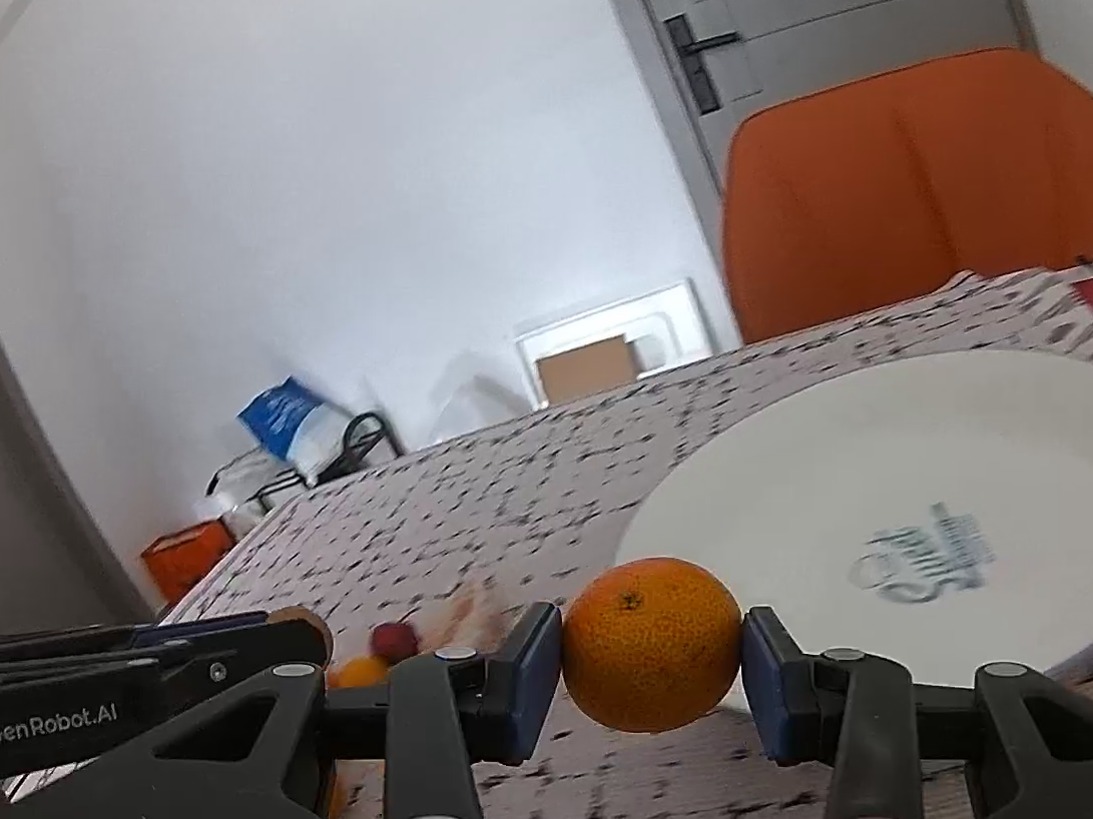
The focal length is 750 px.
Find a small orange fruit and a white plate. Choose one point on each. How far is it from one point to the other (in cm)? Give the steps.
Small orange fruit: pixel (653, 632), depth ≈ 12.2 cm
White plate: pixel (948, 515), depth ≈ 27.2 cm
Offset in the image plane ≈ 11.3 cm
Depth offset = 27.2 - 12.2 = 15.0 cm
Straight-line distance = √(offset in the image plane² + depth offset²) = √(11.3² + 15.0²) = 18.8 cm
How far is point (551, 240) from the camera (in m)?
1.773
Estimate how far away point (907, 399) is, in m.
0.317
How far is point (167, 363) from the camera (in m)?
2.065
